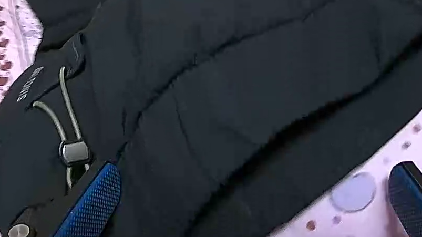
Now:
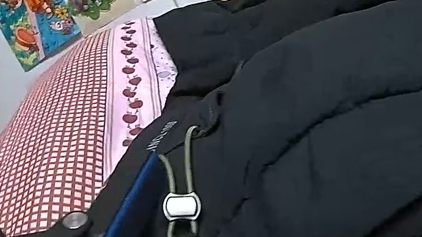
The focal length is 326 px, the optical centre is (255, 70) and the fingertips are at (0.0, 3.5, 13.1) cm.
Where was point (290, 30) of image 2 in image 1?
out of view
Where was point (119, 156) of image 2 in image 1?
out of view
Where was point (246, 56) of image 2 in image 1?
out of view
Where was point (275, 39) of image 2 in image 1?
out of view
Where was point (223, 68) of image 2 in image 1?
[85, 18]
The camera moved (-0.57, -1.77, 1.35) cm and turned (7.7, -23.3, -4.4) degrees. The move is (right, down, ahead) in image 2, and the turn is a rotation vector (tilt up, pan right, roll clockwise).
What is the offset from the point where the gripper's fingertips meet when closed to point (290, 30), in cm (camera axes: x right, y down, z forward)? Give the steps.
Same point in image 1: out of view, so can't triangulate
Depth by eye ≈ 37.9 cm
Right of the camera ≈ 4.2 cm
Down from the camera ≈ -4.8 cm
From the fingertips = (right, down, depth) − fingertips = (4.2, -4.8, 37.9) − (0.0, 3.5, 13.1) = (4.2, -8.3, 24.8) cm
Would closing now pinch that exact spot? no
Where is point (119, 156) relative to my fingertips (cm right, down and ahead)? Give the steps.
Same point in image 1: out of view, so can't triangulate
Depth by eye ≈ 32.1 cm
Right of the camera ≈ -14.7 cm
Down from the camera ≈ 9.3 cm
From the fingertips = (right, down, depth) − fingertips = (-14.7, 9.3, 32.1) − (0.0, 3.5, 13.1) = (-14.7, 5.8, 19.0) cm
Would closing now pinch that exact spot? no
